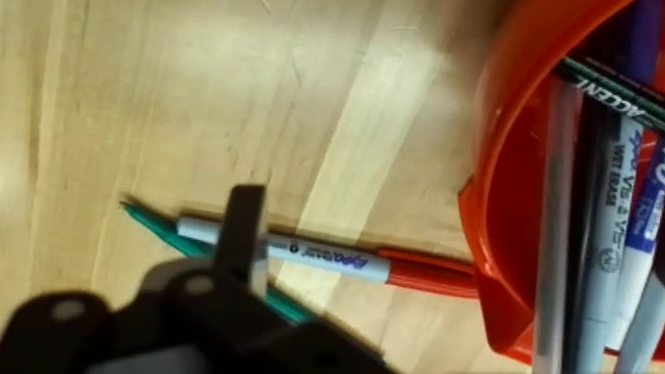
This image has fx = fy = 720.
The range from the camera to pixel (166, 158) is 28.8 centimetres.
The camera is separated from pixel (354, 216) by 30.5 centimetres.
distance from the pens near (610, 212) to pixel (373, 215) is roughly 10.9 centimetres
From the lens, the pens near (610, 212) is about 21.8 centimetres away.
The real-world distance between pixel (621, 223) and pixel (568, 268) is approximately 2.1 centimetres.
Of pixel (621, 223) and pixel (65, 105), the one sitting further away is pixel (65, 105).
